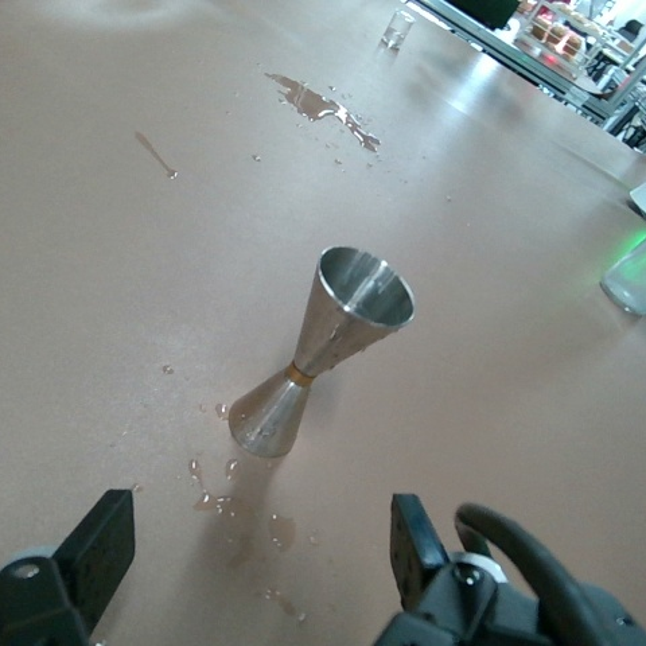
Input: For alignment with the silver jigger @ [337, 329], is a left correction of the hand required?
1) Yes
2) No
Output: 2) No
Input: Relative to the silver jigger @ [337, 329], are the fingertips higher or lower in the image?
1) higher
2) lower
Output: 2) lower
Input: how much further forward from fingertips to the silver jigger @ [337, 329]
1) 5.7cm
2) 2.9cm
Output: 1) 5.7cm
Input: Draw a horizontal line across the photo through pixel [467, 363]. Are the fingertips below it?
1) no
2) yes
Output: 2) yes
